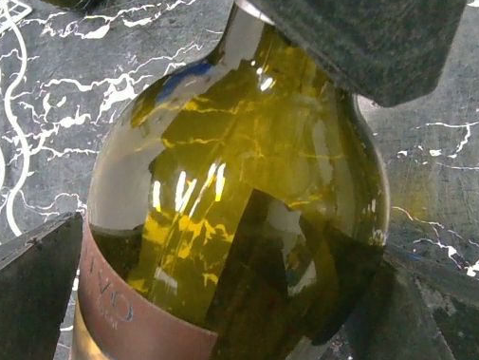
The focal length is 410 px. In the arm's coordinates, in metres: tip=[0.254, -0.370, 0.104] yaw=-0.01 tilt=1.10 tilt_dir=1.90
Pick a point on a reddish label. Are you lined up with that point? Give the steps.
Reddish label: at (158, 346)
Where the gripper would land if it went straight down: (291, 223)
Gap right in the image ≈ 0.026 m (measured parallel to the ground, though from here the point appears left of the landing spot)
Gap up in the image ≈ -0.026 m
Image right, in the arm's axes = (cos(yaw), sin(yaw)) = (cos(-0.01), sin(-0.01)) = (1.000, -0.010)
Image up, in the arm's axes = (-sin(yaw), cos(yaw)) = (0.010, 1.000)
Move = gap right * image right + gap up * image up = 0.026 * (1.000, -0.010) + (-0.026) * (0.010, 1.000) = (0.026, -0.026) m
Target = tip + move = (0.254, -0.370) + (0.026, -0.026) = (0.280, -0.396) m
Length of the move = sqrt(0.026^2 + (-0.026)^2) = 0.037 m
Lined up (within 0.02 m)? 0.037 >= 0.02, so no
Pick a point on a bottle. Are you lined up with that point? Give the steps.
Bottle: at (237, 217)
Where the gripper would land if it went straight down: (291, 223)
Gap right in the image ≈ 0.045 m (measured parallel to the ground, though from here the point appears left of the landing spot)
Gap up in the image ≈ 0.000 m
Image right, in the arm's axes = (cos(yaw), sin(yaw)) = (cos(-0.01), sin(-0.01)) = (1.000, -0.010)
Image up, in the arm's axes = (-sin(yaw), cos(yaw)) = (0.010, 1.000)
Move = gap right * image right + gap up * image up = 0.045 * (1.000, -0.010) + 0.000 * (0.010, 1.000) = (0.045, 0.000) m
Target = tip + move = (0.254, -0.370) + (0.045, 0.000) = (0.299, -0.370) m
Length of the move = sqrt(0.045^2 + 0.000^2) = 0.045 m
Lined up (within 0.02 m)? 0.045 >= 0.02, so no
